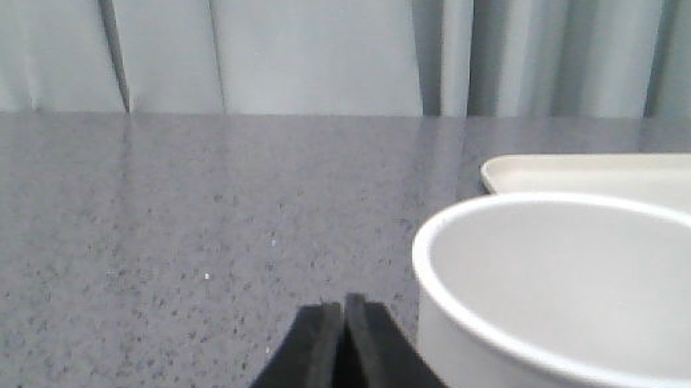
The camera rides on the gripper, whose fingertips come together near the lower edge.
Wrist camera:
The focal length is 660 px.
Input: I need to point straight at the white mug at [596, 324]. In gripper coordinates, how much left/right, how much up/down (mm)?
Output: right: 82 millimeters, then down: 38 millimeters
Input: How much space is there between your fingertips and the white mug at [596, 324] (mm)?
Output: about 122 millimeters
